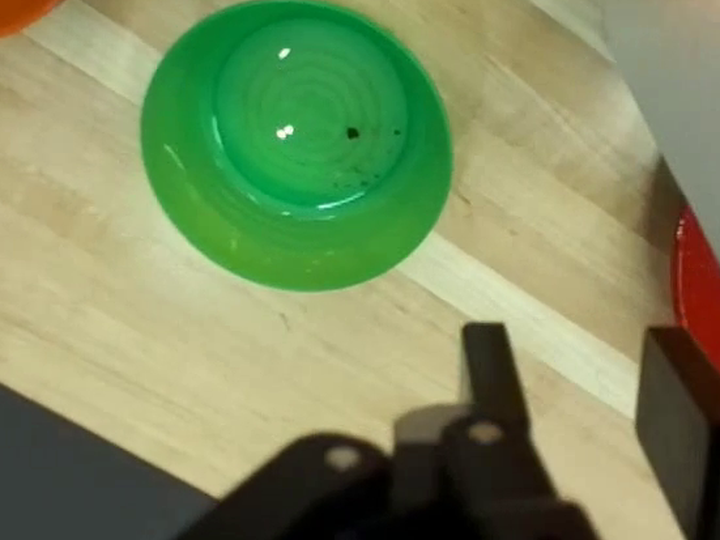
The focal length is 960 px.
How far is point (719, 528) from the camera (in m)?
0.14
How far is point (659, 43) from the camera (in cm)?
27.8
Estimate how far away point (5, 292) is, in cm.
45.4
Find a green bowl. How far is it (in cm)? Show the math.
Pixel: (294, 120)
Opposite edges: (143, 145), (451, 145)
Span in the image = 451 − 143 = 308 px
Actual span ≈ 11.7 cm
Distance = focal length × actual span ÷ span in the image = 960 × 11.7 ÷ 308 = 36.5 cm
